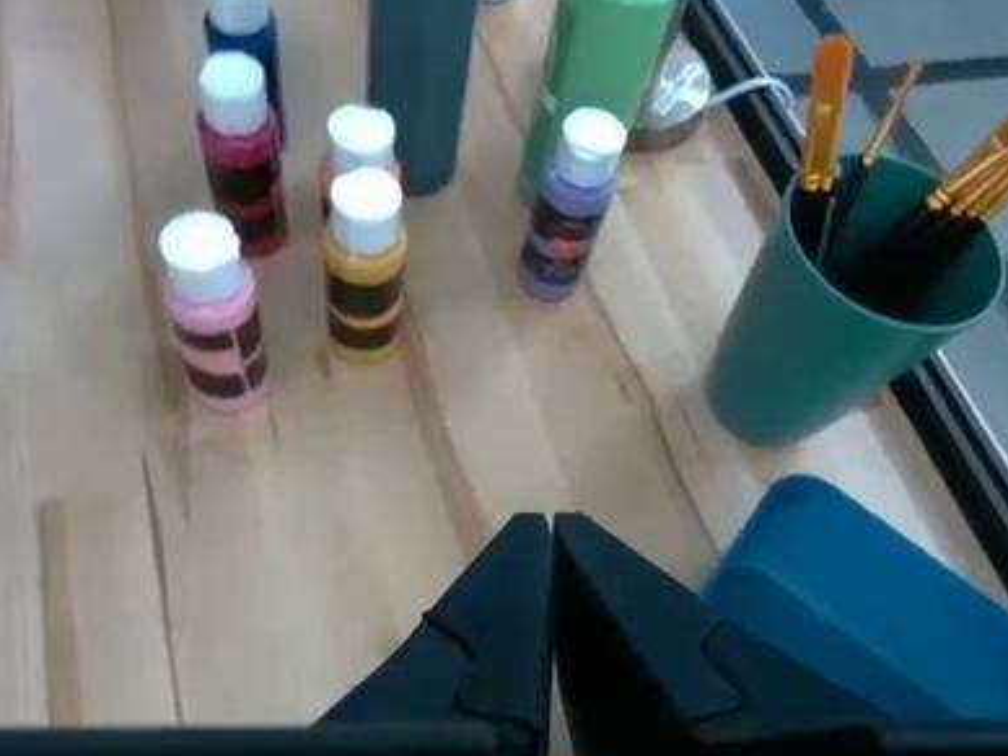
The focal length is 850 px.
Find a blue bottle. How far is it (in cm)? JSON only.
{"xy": [242, 27], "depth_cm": 37.8}
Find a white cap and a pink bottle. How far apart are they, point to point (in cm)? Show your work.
White cap: at (369, 187), depth ≈ 31.8 cm
Pink bottle: at (213, 280), depth ≈ 29.7 cm
Difference across the image ≈ 6.5 cm
Depth difference = 31.8 − 29.7 = 2.1 cm
Straight-line distance = √(difference across the image² + depth difference²) = √(6.5² + 2.1²) = 6.8 cm
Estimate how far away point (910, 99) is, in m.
1.90
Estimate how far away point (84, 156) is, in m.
0.43
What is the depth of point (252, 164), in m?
0.36
